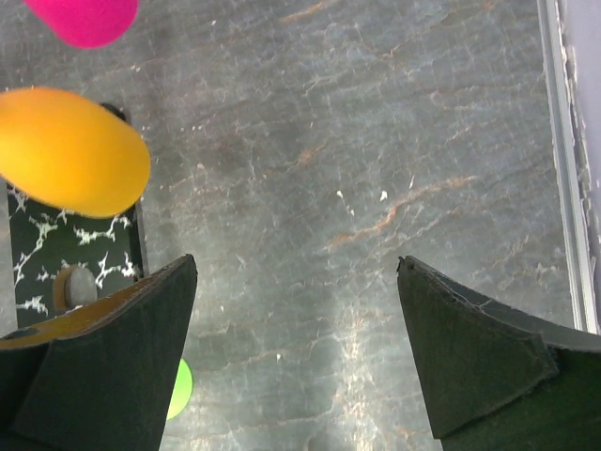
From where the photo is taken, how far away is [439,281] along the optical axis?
114 mm

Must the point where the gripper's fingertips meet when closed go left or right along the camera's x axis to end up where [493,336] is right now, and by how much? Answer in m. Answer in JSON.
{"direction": "right", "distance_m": 0.043}

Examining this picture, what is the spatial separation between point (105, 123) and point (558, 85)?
451mm

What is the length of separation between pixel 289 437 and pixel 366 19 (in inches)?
18.45

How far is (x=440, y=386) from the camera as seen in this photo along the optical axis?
0.106 meters

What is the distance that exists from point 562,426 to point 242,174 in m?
0.379

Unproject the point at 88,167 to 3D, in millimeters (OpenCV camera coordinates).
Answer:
(-139, -39, 239)

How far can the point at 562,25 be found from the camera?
16.75 inches

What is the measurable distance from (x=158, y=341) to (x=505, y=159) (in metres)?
0.401

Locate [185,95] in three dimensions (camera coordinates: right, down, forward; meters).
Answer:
(-0.135, -0.154, 0.428)

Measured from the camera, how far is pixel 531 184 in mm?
387

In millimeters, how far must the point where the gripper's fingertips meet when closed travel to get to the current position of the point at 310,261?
248

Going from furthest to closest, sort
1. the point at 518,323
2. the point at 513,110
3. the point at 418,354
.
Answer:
1. the point at 513,110
2. the point at 418,354
3. the point at 518,323

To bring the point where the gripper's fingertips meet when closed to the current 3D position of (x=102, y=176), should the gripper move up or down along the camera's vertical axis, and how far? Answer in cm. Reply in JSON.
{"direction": "up", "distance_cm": 5.2}

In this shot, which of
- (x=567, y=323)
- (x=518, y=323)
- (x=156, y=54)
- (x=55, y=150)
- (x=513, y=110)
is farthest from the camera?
(x=156, y=54)

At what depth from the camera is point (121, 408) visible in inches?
3.42

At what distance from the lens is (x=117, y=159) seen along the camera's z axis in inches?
10.19

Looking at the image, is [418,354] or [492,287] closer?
[418,354]

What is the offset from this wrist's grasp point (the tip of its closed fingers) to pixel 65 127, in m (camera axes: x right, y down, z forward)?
(-0.142, -0.078, 0.073)

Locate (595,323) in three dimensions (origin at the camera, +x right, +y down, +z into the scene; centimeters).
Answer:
(30.5, 10.0, 37.5)

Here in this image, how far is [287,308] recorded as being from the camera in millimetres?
393

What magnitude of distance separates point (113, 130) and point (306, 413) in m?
0.321

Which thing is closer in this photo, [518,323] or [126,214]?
[518,323]

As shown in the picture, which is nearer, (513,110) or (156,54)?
(513,110)

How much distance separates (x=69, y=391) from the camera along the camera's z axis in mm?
67

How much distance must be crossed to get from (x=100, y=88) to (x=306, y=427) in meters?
0.453

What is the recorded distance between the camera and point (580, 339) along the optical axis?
6.9cm
